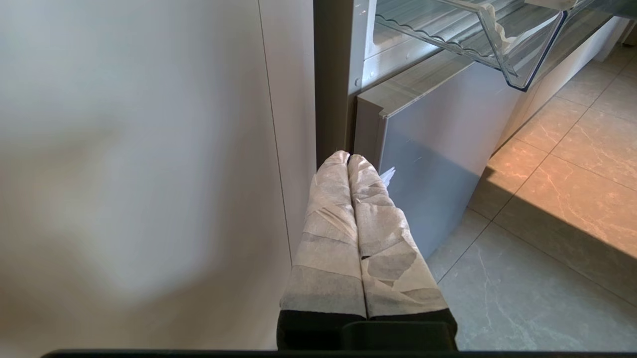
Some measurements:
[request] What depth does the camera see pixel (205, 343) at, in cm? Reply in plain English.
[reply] Relative to the camera, pixel (205, 343) sits at a depth of 52.1 cm.
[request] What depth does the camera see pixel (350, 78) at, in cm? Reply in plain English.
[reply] Along the camera's viewing axis, pixel (350, 78) is 40.1 cm out.
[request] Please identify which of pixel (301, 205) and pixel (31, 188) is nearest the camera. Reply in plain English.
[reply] Depth-wise, of pixel (301, 205) and pixel (31, 188), the nearer is pixel (31, 188).
